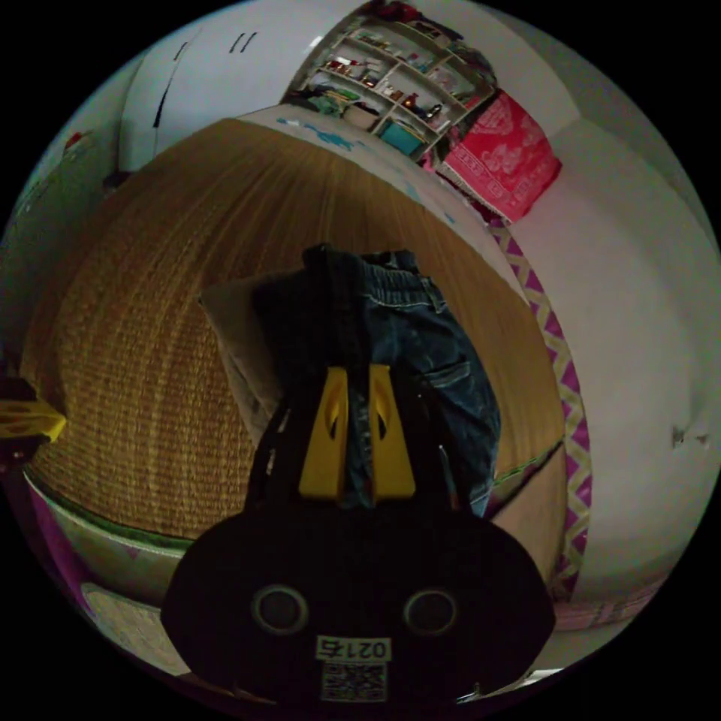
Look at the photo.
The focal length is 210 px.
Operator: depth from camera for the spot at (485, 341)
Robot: Somewhere near 629 mm.
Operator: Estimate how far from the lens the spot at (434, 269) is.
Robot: It's roughly 593 mm from the lens.
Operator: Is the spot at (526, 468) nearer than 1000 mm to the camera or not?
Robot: Yes
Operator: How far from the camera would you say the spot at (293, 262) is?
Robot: The camera is 325 mm from the spot at (293, 262).
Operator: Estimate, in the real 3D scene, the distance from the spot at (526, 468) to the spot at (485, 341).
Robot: Straight line: 505 mm.
